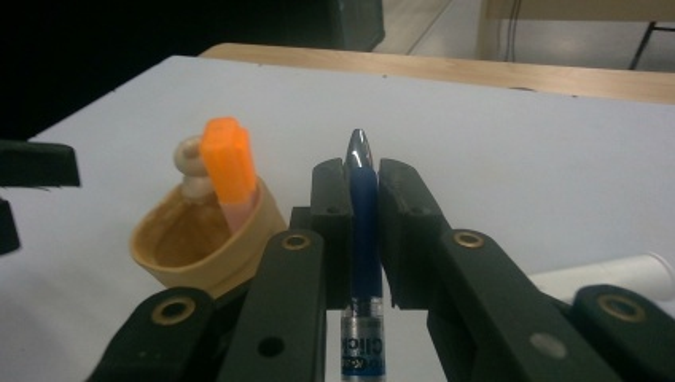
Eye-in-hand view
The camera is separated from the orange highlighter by 15 centimeters.
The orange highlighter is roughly 2 centimeters across.
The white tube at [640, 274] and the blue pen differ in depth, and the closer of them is the blue pen.
